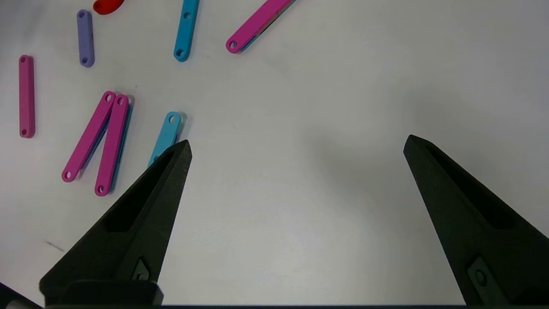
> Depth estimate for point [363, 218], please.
0.272 m.
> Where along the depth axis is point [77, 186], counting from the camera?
0.363 m.
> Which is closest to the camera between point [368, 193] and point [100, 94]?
Point [368, 193].
